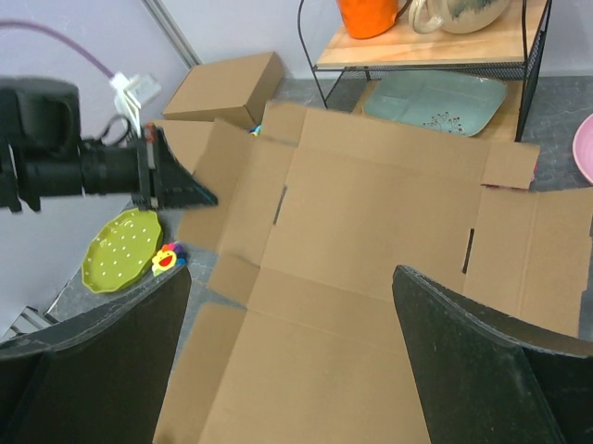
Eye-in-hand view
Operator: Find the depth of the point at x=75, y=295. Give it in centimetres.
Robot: 73.4 cm or so.
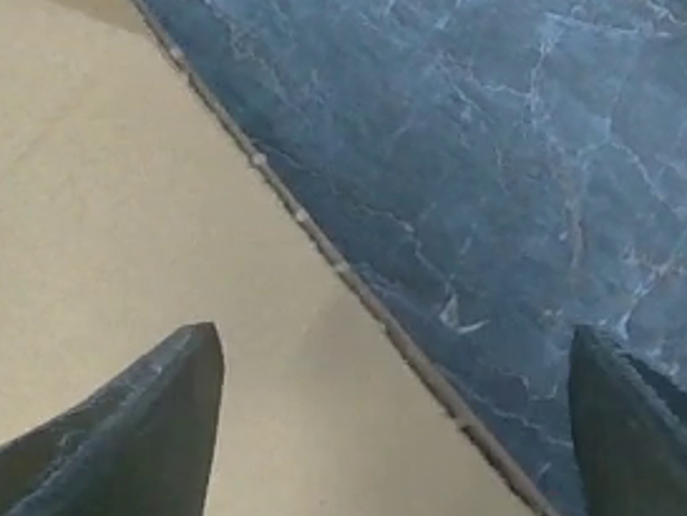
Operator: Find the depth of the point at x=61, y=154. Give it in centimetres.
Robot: 20.4 cm or so.
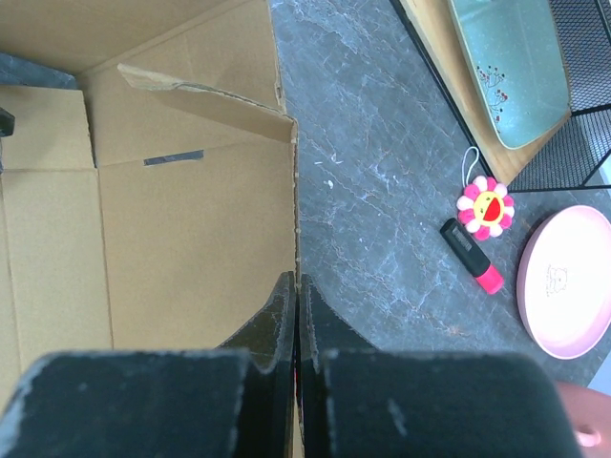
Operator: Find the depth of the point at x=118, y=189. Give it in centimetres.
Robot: 25.1 cm or so.
